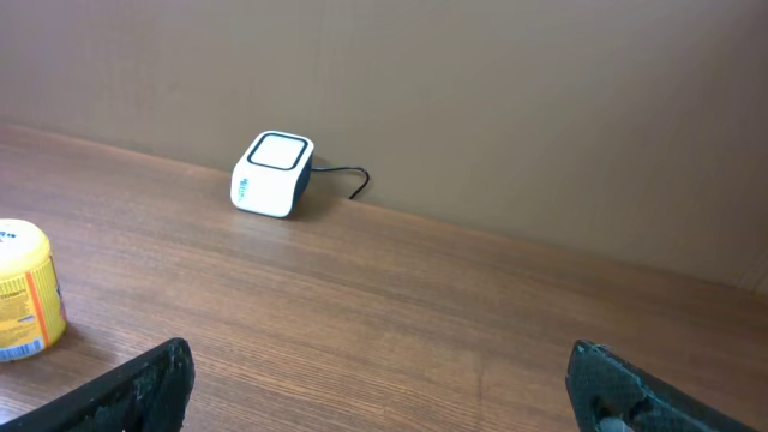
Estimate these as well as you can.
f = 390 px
Prompt: Looking at the image, how far left or right of the fingertips is the barcode? Report lengths in cm.
Response: left 25.9

Prompt: The barcode: how far in front of the fingers, along the direction the hand points? Report lengths in cm. Digits only.
Response: 13.7

